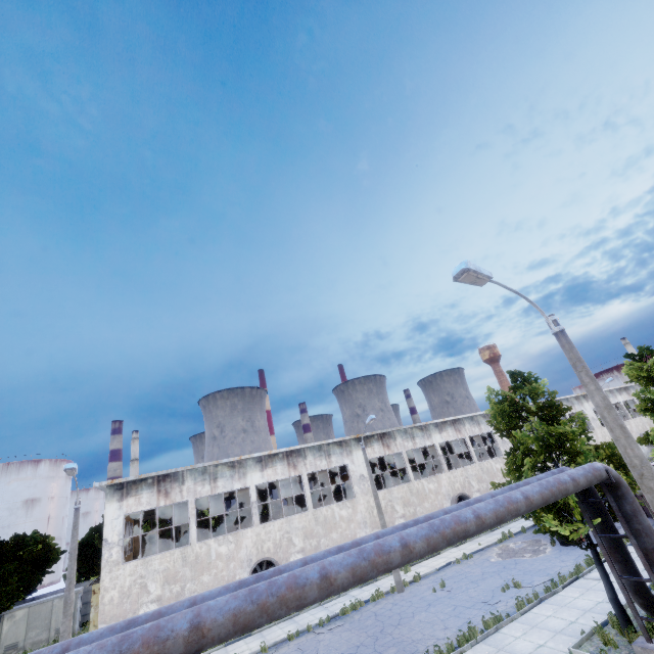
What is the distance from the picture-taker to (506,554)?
72.2 feet

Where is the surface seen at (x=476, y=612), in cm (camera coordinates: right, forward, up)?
(694, 1516, -1324)

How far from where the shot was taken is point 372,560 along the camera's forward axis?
6.46 meters

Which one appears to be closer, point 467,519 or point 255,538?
point 467,519

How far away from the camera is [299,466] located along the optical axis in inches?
1015

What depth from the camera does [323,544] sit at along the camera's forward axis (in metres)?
23.8

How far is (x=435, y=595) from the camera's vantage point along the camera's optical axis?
18.3 m

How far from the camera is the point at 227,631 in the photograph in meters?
5.17

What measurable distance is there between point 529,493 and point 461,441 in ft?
158

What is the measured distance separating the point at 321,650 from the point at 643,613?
43.3 feet

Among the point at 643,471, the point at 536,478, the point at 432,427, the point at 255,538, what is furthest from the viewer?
the point at 432,427

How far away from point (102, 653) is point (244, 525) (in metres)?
38.7

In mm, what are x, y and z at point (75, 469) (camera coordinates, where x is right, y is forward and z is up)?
(-11832, 15359, -6696)

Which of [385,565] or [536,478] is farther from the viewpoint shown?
[536,478]

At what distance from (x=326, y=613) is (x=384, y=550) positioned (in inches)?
720

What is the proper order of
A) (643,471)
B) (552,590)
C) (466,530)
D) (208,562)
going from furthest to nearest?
(208,562), (552,590), (466,530), (643,471)

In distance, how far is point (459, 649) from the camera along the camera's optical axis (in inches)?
488

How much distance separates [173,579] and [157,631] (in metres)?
19.4

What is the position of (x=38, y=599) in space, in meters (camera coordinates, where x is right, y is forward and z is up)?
(-28.55, 32.34, -26.94)

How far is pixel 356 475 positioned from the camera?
89.1 feet

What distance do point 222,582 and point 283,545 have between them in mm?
4292

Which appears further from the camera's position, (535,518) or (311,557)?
(535,518)

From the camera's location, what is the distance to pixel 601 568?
1159 centimetres
